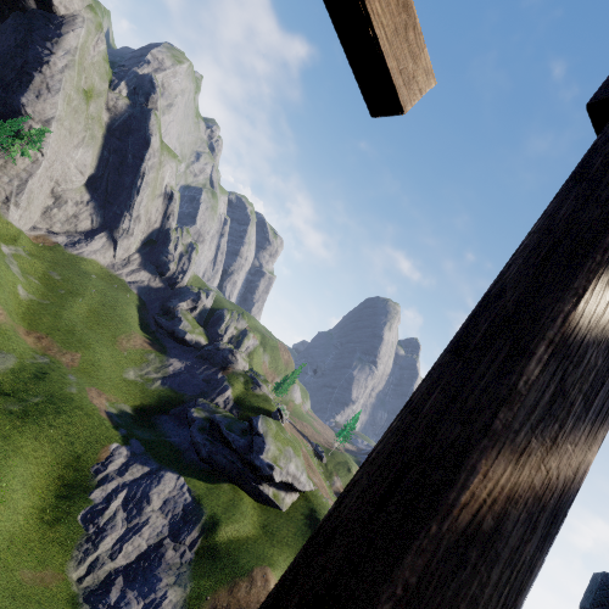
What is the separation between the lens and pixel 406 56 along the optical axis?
1968 mm

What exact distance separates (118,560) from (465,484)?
42956mm

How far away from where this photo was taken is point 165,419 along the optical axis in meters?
55.0

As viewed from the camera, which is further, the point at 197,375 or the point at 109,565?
the point at 197,375

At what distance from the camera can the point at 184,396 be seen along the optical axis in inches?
2381

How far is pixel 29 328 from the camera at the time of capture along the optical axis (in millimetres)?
52419

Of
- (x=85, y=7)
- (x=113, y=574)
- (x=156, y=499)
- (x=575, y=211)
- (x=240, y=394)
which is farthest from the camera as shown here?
(x=85, y=7)

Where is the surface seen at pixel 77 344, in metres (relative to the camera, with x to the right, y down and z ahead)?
(-29.86, 4.91, 55.24)

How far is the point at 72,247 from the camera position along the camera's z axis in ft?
233

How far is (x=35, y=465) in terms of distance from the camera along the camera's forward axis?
38003mm

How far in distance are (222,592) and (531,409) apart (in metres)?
41.6

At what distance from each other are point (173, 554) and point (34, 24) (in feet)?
270

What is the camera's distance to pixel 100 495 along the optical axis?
39.0 m

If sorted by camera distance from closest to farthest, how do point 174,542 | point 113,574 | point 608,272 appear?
point 608,272 < point 113,574 < point 174,542

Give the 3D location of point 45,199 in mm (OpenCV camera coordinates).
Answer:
(-44282, -18536, 69960)

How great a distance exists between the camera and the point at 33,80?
208 feet

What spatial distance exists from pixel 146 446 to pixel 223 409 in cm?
1344

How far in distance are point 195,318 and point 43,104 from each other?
43106 millimetres

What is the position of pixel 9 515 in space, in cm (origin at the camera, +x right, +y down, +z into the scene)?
(-2190, 1558, 3275)

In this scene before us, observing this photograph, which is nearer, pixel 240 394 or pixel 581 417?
pixel 581 417

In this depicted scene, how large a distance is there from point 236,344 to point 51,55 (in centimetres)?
5879

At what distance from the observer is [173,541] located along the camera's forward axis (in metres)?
38.0

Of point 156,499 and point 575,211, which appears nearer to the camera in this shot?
point 575,211
